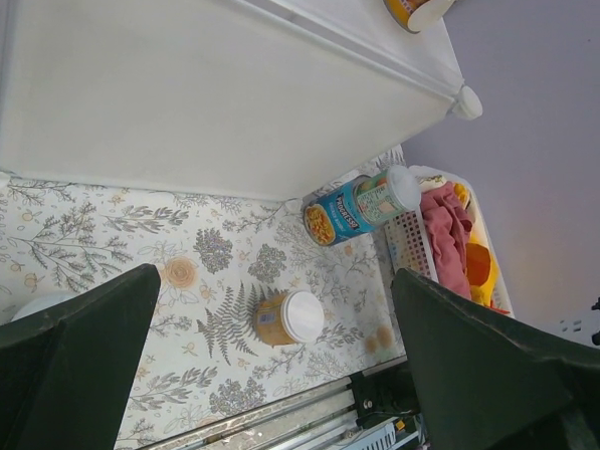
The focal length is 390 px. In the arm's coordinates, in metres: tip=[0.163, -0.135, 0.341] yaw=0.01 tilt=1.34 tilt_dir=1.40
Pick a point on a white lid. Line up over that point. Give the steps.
White lid: pixel (302, 311)
Going straight down, the gripper lands at: (78, 349)
Offset right in the picture ≈ 0.234 m
Offset up in the picture ≈ 0.054 m
Picture right, in the arm's axes = (cos(yaw), sin(yaw)) = (cos(0.01), sin(0.01)) = (1.000, 0.010)
Picture up, in the arm's axes = (-sin(yaw), cos(yaw)) = (-0.010, 1.000)
Move = offset right × picture right + offset up × picture up = 0.234 × (1.000, 0.010) + 0.054 × (-0.010, 1.000) = (0.233, 0.056) m
Goal = tip + move = (0.163, -0.135) + (0.233, 0.056) = (0.396, -0.079) m
Distance to move = √(0.233² + 0.056²) = 0.240 m
Lined up before the move (within 0.02 m)? 0.240 ≥ 0.02, so no
